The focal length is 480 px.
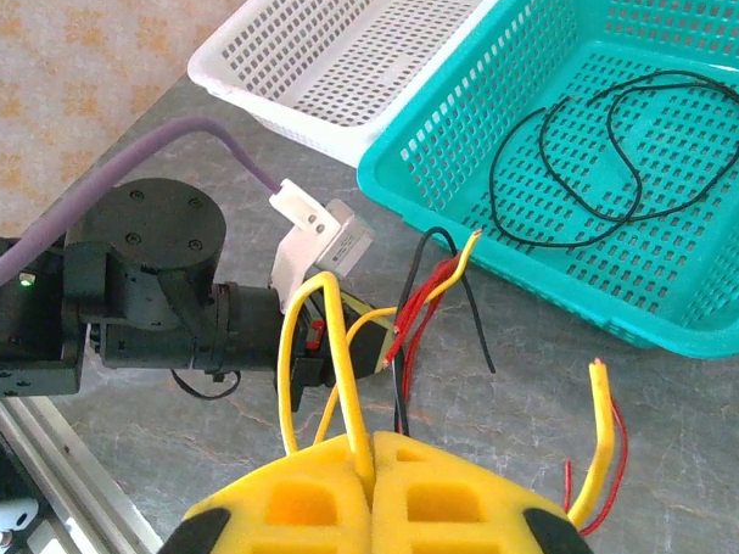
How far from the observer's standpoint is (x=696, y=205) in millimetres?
365

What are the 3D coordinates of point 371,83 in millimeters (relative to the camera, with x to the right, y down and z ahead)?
(3, -221, 542)

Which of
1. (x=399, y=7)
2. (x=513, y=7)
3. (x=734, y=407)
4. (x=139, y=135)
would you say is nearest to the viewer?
(x=734, y=407)

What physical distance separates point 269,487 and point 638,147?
44.1 cm

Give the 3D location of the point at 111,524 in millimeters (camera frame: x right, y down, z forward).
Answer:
(-209, 200, 385)

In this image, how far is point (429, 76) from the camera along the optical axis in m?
0.374

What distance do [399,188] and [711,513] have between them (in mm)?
291

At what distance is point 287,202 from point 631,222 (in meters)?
0.272

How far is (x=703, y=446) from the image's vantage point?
0.294 m

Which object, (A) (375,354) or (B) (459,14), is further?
(B) (459,14)

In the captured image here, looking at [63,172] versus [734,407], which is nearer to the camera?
[734,407]

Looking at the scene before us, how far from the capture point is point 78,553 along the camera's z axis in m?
0.381

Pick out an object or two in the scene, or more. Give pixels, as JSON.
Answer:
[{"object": "single long black cable", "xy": [553, 245]}, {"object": "thin black wire", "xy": [401, 396]}, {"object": "yellow wire", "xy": [286, 361]}]

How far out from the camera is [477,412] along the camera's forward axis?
0.344 metres

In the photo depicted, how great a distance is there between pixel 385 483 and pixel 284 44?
0.568 meters

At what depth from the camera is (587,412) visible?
32.3 centimetres

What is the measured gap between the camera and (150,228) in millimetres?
222

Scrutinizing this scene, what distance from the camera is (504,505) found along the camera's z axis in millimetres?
64
